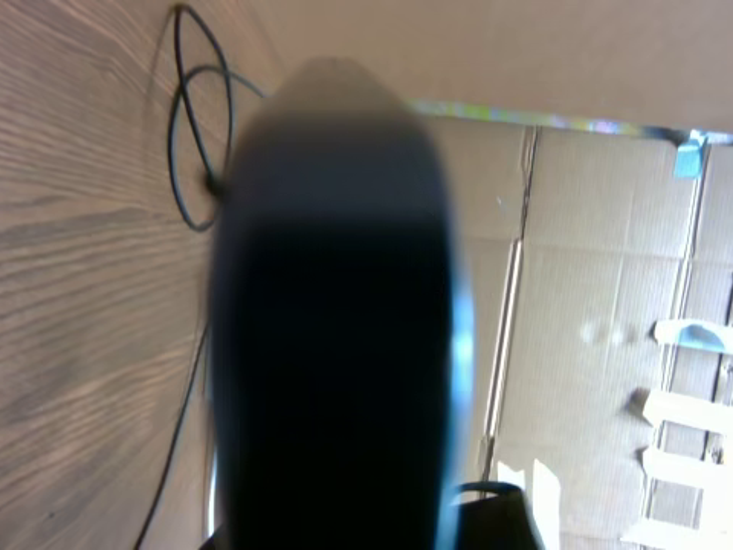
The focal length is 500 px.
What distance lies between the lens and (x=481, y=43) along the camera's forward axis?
639mm

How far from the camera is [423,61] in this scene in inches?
28.31

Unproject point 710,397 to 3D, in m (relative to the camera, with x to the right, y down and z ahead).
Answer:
(0.648, 0.232, 0.967)

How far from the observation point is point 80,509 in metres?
0.321

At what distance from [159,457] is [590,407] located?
2.703 ft

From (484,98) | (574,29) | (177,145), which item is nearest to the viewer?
(177,145)

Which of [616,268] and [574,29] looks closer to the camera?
[574,29]

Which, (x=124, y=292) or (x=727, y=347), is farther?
(x=727, y=347)

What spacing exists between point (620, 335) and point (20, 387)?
0.979 m

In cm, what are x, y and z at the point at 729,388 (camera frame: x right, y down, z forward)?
(68.0, 21.4, 96.5)

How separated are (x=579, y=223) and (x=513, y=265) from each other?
0.466 feet

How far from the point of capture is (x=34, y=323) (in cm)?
25.6

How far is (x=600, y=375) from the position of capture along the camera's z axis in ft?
3.197

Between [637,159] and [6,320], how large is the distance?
1007 mm

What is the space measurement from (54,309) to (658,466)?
3.552ft

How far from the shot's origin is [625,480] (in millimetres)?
985

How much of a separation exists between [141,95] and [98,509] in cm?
29.9

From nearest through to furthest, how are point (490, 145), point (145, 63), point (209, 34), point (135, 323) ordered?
point (145, 63) → point (135, 323) → point (209, 34) → point (490, 145)

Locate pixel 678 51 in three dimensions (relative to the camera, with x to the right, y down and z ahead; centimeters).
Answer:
(37.0, -26.6, 60.7)

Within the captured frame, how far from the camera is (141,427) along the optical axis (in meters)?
0.400

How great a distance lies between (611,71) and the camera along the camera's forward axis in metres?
0.685

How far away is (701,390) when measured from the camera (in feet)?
3.172

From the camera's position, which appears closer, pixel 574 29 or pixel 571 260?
pixel 574 29
